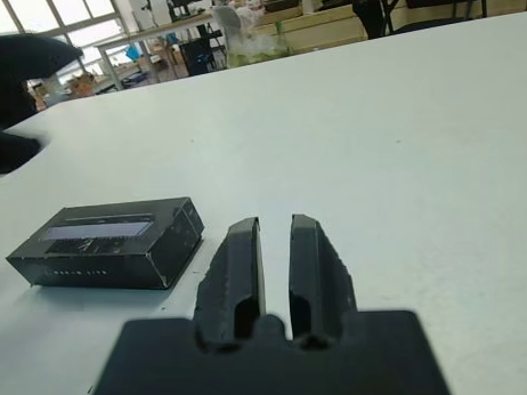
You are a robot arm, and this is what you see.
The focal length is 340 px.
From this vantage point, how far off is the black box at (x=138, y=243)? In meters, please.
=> Roughly 0.185 meters
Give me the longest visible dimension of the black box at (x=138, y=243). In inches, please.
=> Roughly 4.9 inches
